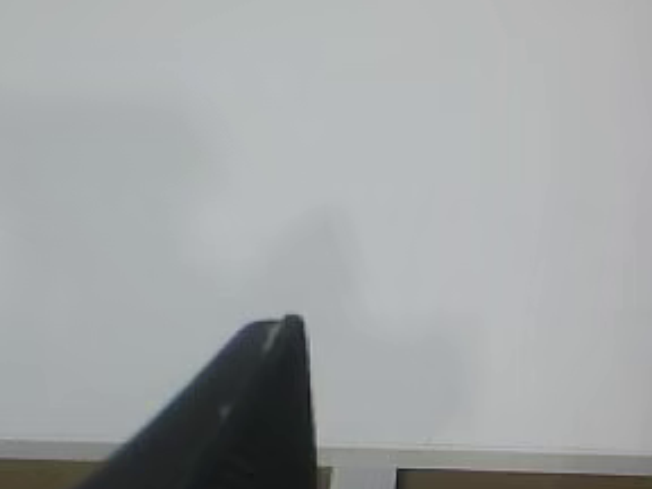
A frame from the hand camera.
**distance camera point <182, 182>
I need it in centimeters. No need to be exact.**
It's about 39 cm away.

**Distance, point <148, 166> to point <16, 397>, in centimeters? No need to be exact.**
That's roughly 9 cm.

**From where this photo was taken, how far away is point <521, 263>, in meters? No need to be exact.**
Roughly 0.35 m.

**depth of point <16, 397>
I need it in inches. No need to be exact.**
Looks like 14 in.

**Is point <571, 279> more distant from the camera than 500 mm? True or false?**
False

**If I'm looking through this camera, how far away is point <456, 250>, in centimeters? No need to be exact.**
Around 35 cm.

